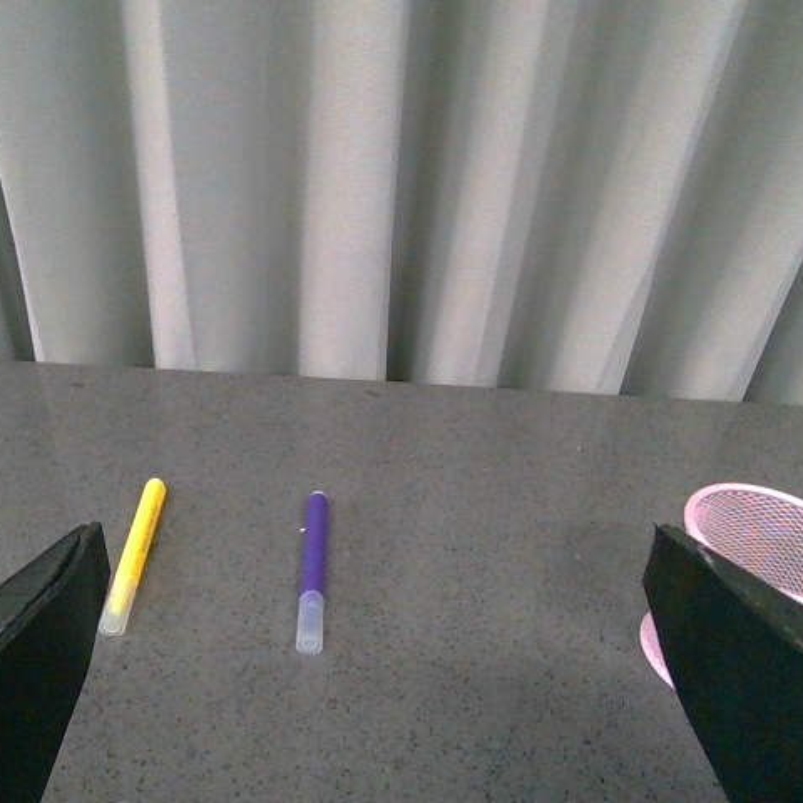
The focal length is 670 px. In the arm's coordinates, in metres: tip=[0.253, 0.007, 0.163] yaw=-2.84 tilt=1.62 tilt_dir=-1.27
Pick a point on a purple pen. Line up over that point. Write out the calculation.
Purple pen: pixel (313, 569)
Where the gripper would land: below the image
Gap right in the image ≈ 0.000 m
Gap up in the image ≈ 0.257 m
Image right, in the arm's axes = (cos(yaw), sin(yaw)) = (cos(-2.84), sin(-2.84)) = (-0.955, -0.297)
Image up, in the arm's axes = (-sin(yaw), cos(yaw)) = (0.297, -0.955)
Move = gap right × image right + gap up × image up = 0.000 × (-0.955, -0.297) + 0.257 × (0.297, -0.955) = (0.076, -0.245) m
Target = tip + move = (0.253, 0.007) + (0.076, -0.245) = (0.329, -0.238) m
Length of the move = √(0.076² + (-0.245)²) = 0.257 m
Lined up already (within 0.02 m)? 0.257 ≥ 0.02, so no
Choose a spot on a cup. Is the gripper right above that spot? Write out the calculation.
Cup: pixel (762, 552)
Where the gripper would land: below the image
Gap right in the image ≈ 0.241 m
Gap up in the image ≈ 0.203 m
Image right, in the arm's axes = (cos(yaw), sin(yaw)) = (cos(-2.84), sin(-2.84)) = (-0.955, -0.297)
Image up, in the arm's axes = (-sin(yaw), cos(yaw)) = (0.297, -0.955)
Move = gap right × image right + gap up × image up = 0.241 × (-0.955, -0.297) + 0.203 × (0.297, -0.955) = (-0.170, -0.265) m
Target = tip + move = (0.253, 0.007) + (-0.170, -0.265) = (0.083, -0.258) m
Length of the move = √((-0.170)² + (-0.265)²) = 0.315 m
Lined up (within 0.02 m)? 0.315 ≥ 0.02, so no
